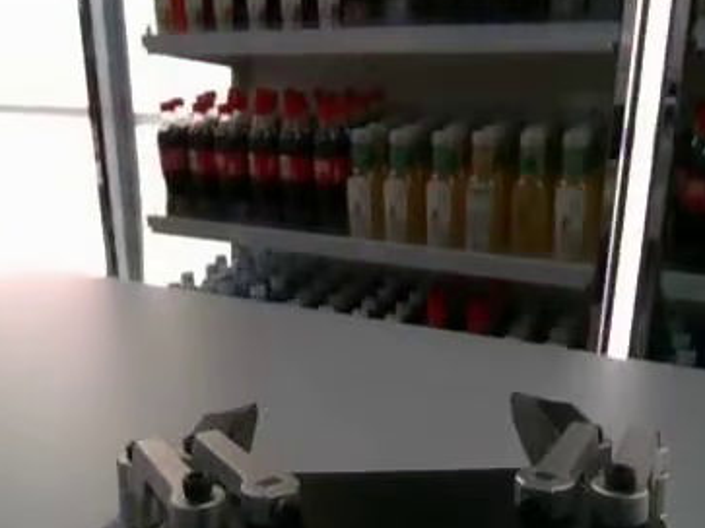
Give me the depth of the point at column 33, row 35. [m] 2.29
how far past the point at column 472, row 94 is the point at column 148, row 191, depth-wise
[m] 1.23
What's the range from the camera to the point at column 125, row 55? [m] 2.09
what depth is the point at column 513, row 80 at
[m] 0.98
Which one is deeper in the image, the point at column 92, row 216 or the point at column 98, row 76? point at column 92, row 216
